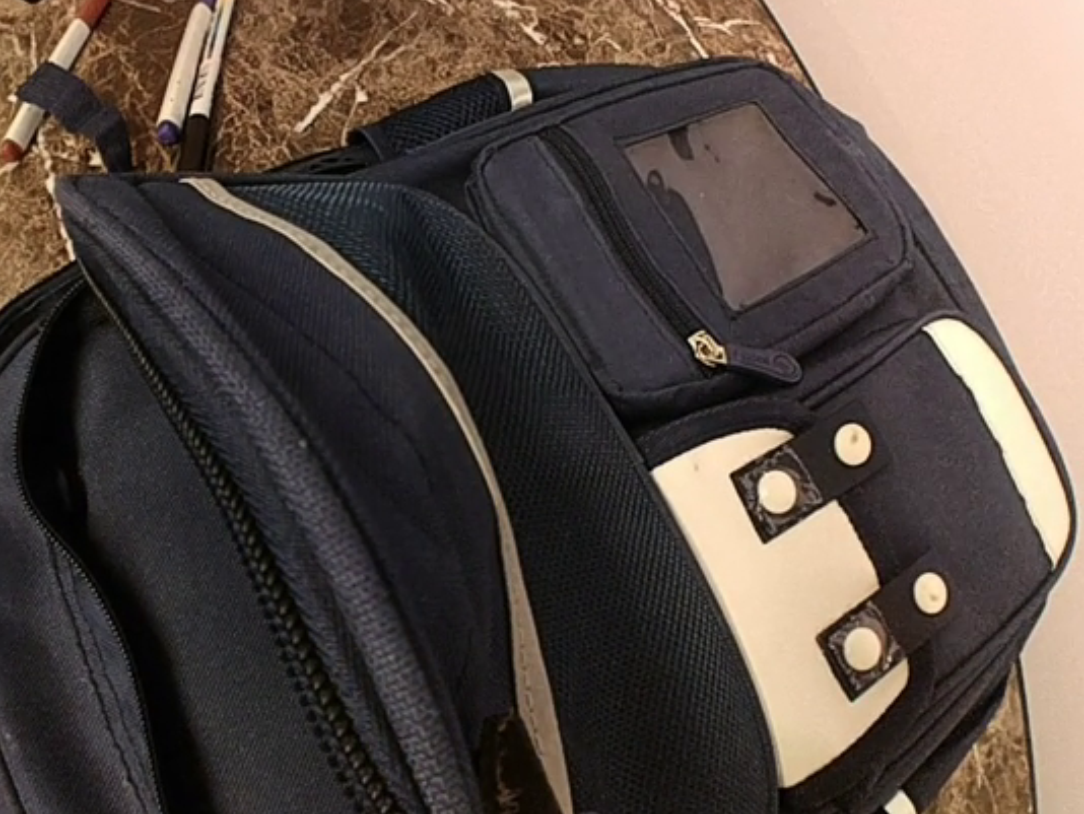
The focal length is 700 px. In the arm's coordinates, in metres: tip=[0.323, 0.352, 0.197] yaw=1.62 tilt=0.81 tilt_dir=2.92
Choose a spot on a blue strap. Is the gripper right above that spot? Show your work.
Blue strap: pixel (53, 90)
Spot straight below the gripper: (343, 669)
Error right in the picture ≈ -0.164 m
Error up in the picture ≈ 0.253 m
Picture right, in the arm's axes = (cos(yaw), sin(yaw)) = (cos(1.62), sin(1.62)) = (-0.049, 0.999)
Picture up, in the arm's axes = (-sin(yaw), cos(yaw)) = (-0.999, -0.049)
Move = error right * picture right + error up * picture up = -0.164 * (-0.049, 0.999) + 0.253 * (-0.999, -0.049) = (-0.245, -0.176) m
Target = tip + move = (0.323, 0.352) + (-0.245, -0.176) = (0.078, 0.176) m
Length of the move = sqrt((-0.245)^2 + (-0.176)^2) = 0.302 m
Lined up (within 0.02 m)? 0.302 >= 0.02, so no
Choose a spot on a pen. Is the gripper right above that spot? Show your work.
Pen: pixel (197, 137)
Spot straight below the gripper: (343, 669)
Error right in the picture ≈ -0.084 m
Error up in the picture ≈ 0.236 m
Picture right, in the arm's axes = (cos(yaw), sin(yaw)) = (cos(1.62), sin(1.62)) = (-0.049, 0.999)
Picture up, in the arm's axes = (-sin(yaw), cos(yaw)) = (-0.999, -0.049)
Move = error right * picture right + error up * picture up = -0.084 * (-0.049, 0.999) + 0.236 * (-0.999, -0.049) = (-0.232, -0.095) m
Target = tip + move = (0.323, 0.352) + (-0.232, -0.095) = (0.091, 0.257) m
Length of the move = sqrt((-0.232)^2 + (-0.095)^2) = 0.251 m
Lined up (within 0.02 m)? 0.251 >= 0.02, so no
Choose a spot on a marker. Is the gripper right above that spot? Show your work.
Marker: pixel (201, 15)
Spot straight below the gripper: (343, 669)
Error right in the picture ≈ -0.100 m
Error up in the picture ≈ 0.320 m
Picture right, in the arm's axes = (cos(yaw), sin(yaw)) = (cos(1.62), sin(1.62)) = (-0.049, 0.999)
Picture up, in the arm's axes = (-sin(yaw), cos(yaw)) = (-0.999, -0.049)
Move = error right * picture right + error up * picture up = -0.100 * (-0.049, 0.999) + 0.320 * (-0.999, -0.049) = (-0.315, -0.116) m
Target = tip + move = (0.323, 0.352) + (-0.315, -0.116) = (0.008, 0.236) m
Length of the move = sqrt((-0.315)^2 + (-0.116)^2) = 0.336 m
Lined up (within 0.02 m)? 0.336 >= 0.02, so no
